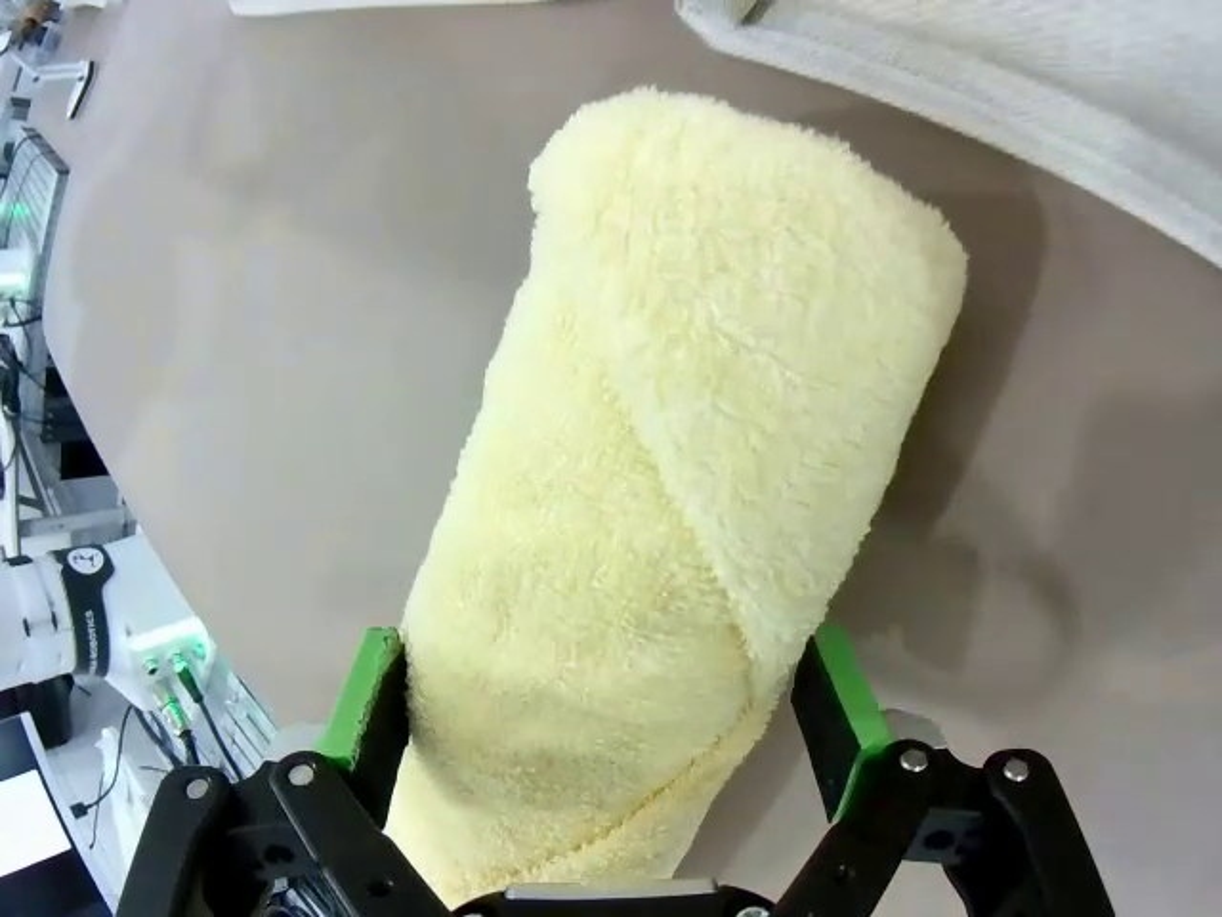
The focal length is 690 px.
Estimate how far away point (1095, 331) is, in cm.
11.9
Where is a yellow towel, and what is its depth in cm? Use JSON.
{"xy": [736, 306], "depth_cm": 9.4}
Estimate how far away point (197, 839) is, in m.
0.07
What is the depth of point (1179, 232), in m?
0.10
